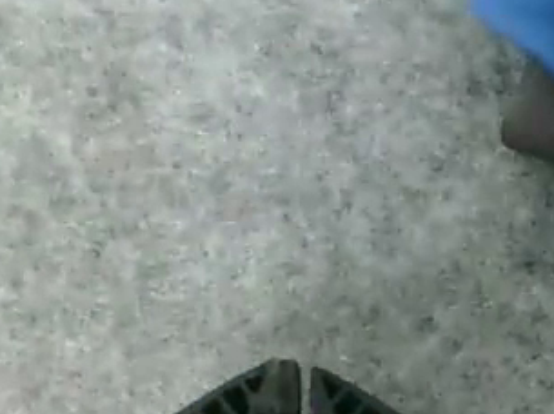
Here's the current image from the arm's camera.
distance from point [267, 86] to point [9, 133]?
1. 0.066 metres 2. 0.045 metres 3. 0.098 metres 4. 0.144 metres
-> 2.
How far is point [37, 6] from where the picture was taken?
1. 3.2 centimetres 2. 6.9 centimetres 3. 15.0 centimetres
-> 3.
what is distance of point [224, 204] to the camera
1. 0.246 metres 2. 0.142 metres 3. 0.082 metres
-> 2.
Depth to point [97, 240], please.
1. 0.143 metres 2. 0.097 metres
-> 1.
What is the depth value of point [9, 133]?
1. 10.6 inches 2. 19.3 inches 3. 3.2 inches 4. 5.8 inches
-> 4.
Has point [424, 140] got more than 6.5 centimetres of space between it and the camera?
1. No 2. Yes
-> 2.
